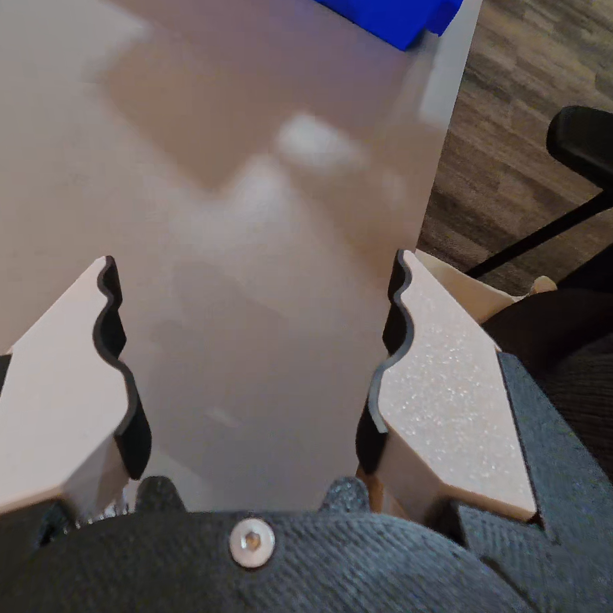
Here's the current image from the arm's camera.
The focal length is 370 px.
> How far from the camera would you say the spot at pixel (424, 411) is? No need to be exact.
About 8 centimetres from the camera.
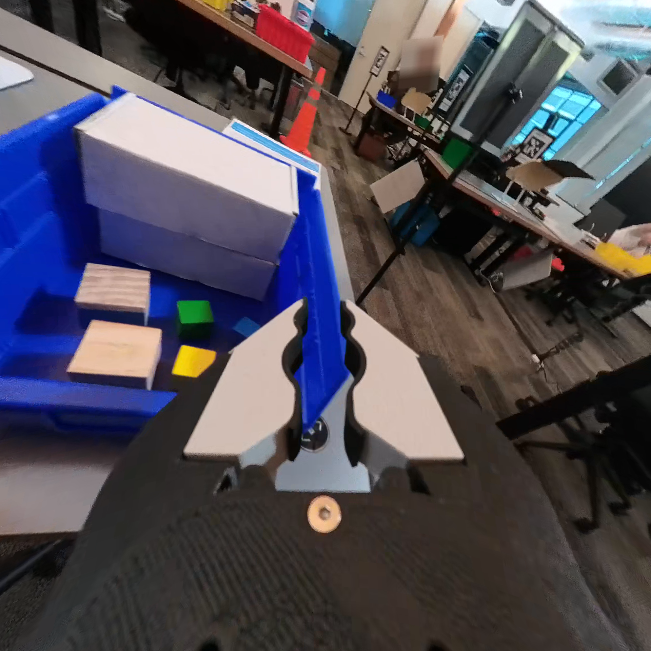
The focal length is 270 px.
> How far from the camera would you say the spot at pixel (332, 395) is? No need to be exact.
About 17 centimetres from the camera.
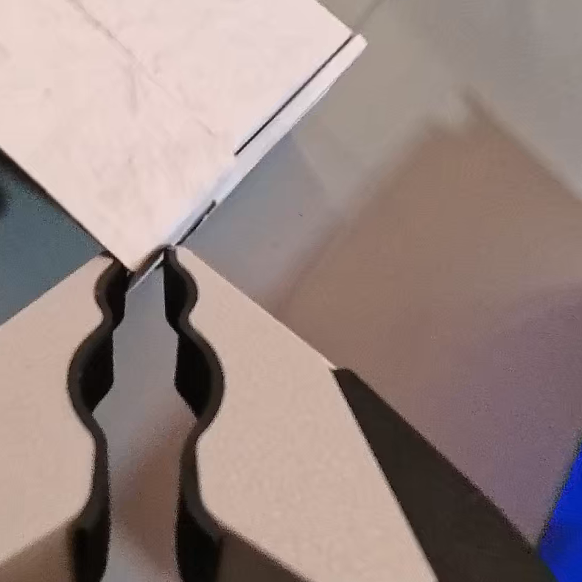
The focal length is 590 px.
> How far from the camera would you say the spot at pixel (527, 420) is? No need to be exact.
About 28 centimetres from the camera.
